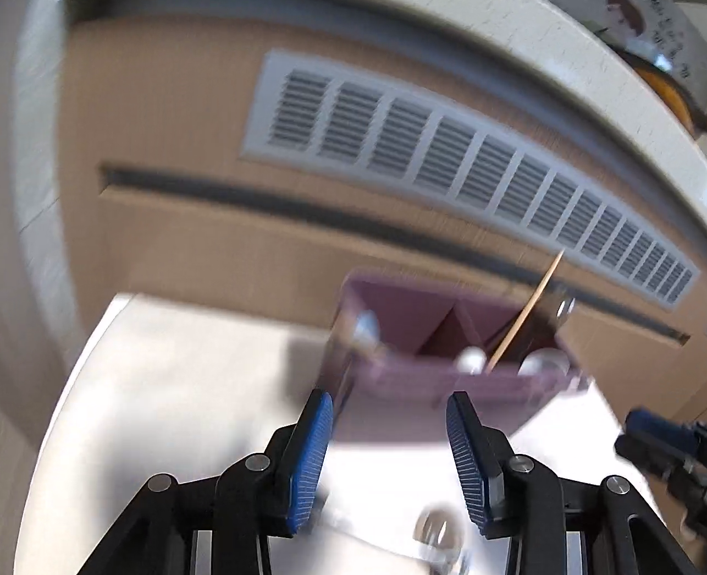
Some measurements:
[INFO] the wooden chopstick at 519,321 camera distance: 259 mm.
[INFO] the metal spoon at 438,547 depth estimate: 176 mm.
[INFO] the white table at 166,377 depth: 226 mm.
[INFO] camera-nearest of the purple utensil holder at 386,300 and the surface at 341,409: The surface at 341,409.
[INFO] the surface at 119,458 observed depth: 162 mm.
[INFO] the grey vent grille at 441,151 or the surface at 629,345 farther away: The surface at 629,345.
